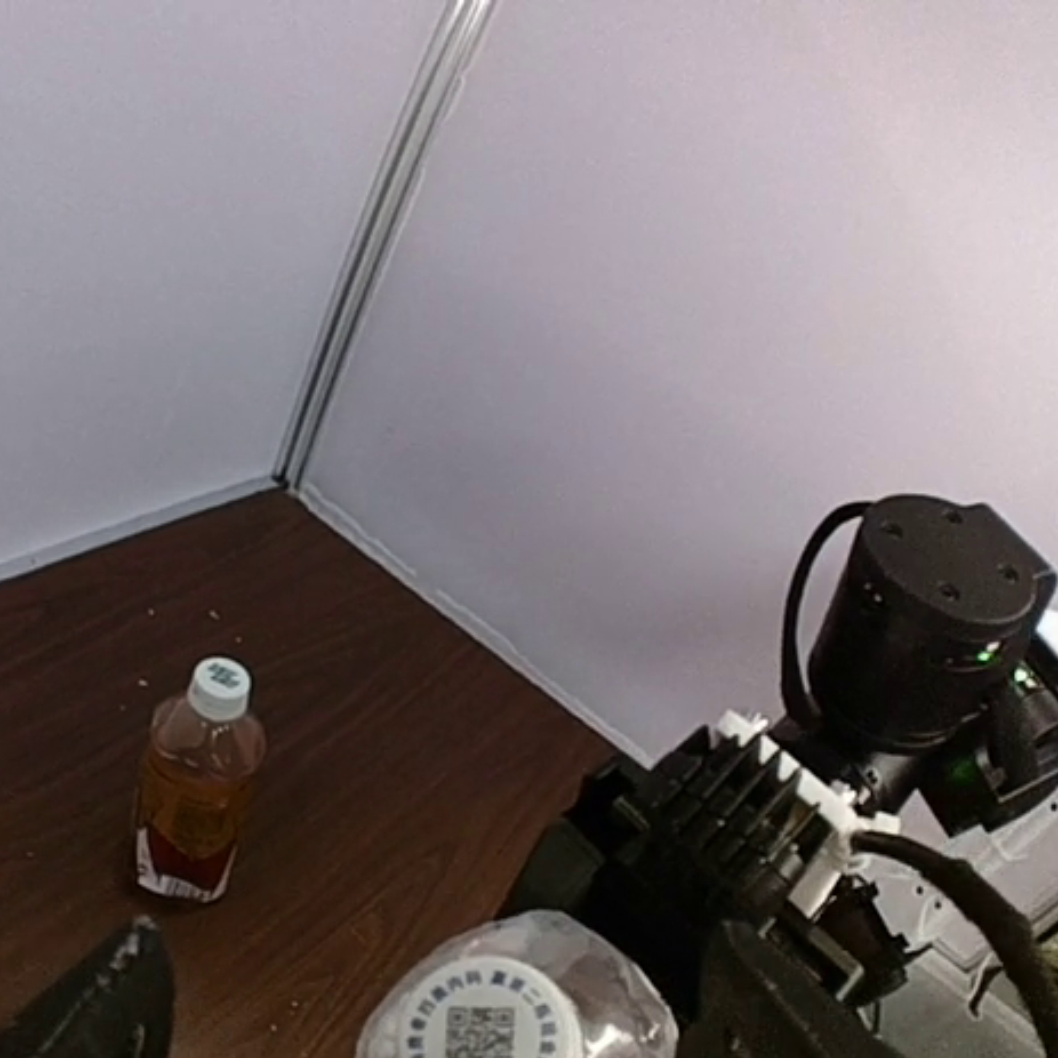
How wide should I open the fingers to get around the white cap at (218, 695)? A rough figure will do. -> 0.03 meters.
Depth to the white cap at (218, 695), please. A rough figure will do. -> 0.37 meters.
